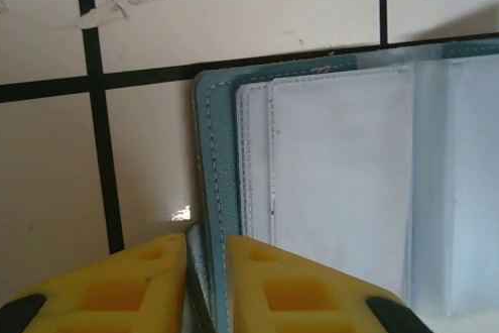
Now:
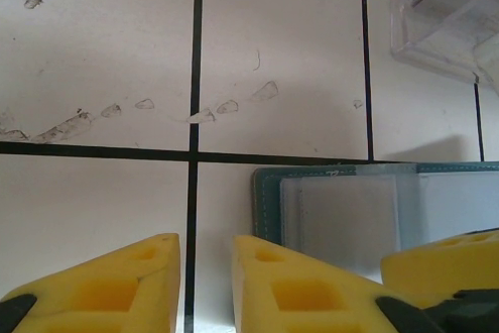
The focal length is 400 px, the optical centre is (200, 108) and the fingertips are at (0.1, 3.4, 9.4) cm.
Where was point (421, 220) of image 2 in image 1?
[446, 127]
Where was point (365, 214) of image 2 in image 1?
[369, 125]
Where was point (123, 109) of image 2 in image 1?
out of view
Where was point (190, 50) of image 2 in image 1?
out of view
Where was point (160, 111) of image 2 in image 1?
[21, 15]
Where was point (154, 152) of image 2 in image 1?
[24, 87]
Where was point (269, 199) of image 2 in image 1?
[219, 119]
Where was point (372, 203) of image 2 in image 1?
[380, 109]
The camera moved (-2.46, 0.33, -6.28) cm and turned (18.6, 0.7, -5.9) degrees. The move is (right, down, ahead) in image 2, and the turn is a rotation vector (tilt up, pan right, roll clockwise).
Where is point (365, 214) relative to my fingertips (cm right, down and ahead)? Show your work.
Match in image 1: (369, 125)
Lens distortion: small
Corrected for the turn = (369, 125) rotated by (-18.6, -0.7, 5.9) degrees = (366, 280)
Disparity in y = 280 − 214 = 66 px
Pixels from centre = 280 − 108 = 172 px
Depth = (focal length × move down − pixels from centre × move ahead) / disparity = (400 × 0.33 − 172 × (-6.28)) / 66 = (132 − (-1080.16)) / 66 = 1212.16 / 66 = 18.4 cm
Right of the camera = (x − centre x) × depth / focal length = (365 − 200) × 18.4 / 400 = 7.6 cm
Down from the camera = (y − centre y) × depth / focal length = (214 − 108) × 18.4 / 400 = 4.9 cm
Offset = (right, down, depth) − fingertips = (7.6, 4.9, 18.4) − (0.1, 3.4, 9.4) = (7.5, 1.5, 9.0) cm
Between the fingers? no
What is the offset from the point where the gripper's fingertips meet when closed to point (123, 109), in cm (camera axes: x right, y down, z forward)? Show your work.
Match in image 1: out of view, so can't triangulate
Depth ≈ 14.6 cm
Right of the camera = (x − centre x) × depth / focal length = (123 − 200) × 14.6 / 400 = -2.8 cm
Down from the camera = (y − centre y) × depth / focal length = (109 − 108) × 14.6 / 400 = 0.0 cm
Offset = (right, down, depth) − fingertips = (-2.8, 0.0, 14.6) − (0.1, 3.4, 9.4) = (-2.9, -3.4, 5.2) cm
Between the fingers? no
